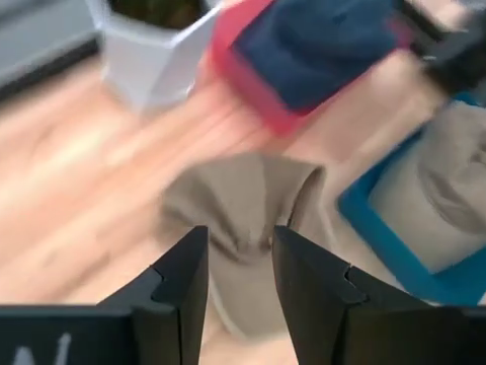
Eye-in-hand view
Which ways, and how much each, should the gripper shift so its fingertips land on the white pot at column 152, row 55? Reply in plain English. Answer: 2.9 in to the left, 2.6 in up and 10.8 in forward to reach the white pot at column 152, row 55.
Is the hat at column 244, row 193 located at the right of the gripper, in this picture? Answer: yes
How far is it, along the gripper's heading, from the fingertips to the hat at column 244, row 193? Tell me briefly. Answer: Looks like 10.8 in.
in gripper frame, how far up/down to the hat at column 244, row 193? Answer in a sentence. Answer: The TCP, moving up or down in the tool frame to center on the hat at column 244, row 193, needs to go 3.5 in down.
